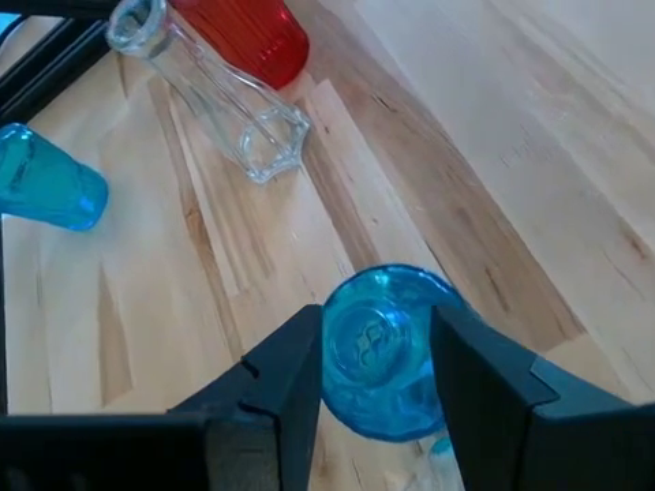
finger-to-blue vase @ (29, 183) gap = 13.2 inches.
